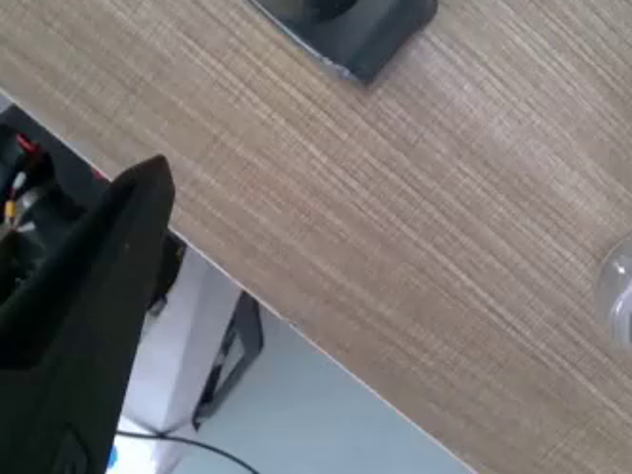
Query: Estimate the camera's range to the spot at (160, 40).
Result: about 26.1 cm
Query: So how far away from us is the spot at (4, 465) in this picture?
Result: about 6.6 cm
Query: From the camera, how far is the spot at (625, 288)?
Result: about 24.0 cm
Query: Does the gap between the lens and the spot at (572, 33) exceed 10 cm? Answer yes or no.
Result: yes
